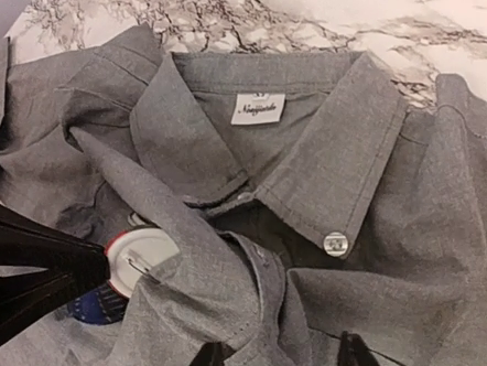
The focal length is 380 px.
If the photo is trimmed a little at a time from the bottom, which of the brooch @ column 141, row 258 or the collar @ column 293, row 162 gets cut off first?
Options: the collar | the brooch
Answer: the brooch
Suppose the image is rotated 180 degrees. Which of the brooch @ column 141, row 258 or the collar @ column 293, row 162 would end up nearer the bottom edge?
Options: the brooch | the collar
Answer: the collar
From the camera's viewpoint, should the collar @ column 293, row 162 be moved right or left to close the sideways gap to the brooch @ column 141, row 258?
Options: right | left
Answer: left
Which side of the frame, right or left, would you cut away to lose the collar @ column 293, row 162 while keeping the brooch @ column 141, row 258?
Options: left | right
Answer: right
